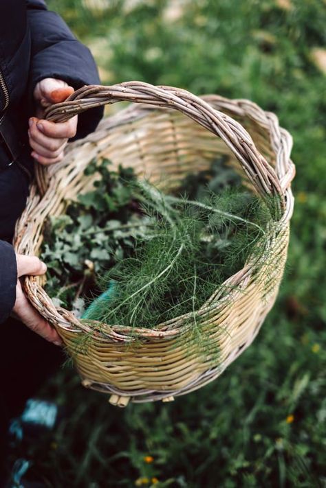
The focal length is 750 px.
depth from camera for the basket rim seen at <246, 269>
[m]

0.879 m.

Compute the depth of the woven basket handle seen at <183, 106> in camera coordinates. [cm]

88.9 cm.

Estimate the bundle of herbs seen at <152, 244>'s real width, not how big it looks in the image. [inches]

8.2 in.

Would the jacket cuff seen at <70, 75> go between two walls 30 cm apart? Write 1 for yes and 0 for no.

1

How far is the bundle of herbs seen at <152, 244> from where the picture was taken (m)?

0.978 m.

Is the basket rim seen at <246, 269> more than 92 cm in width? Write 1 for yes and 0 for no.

0

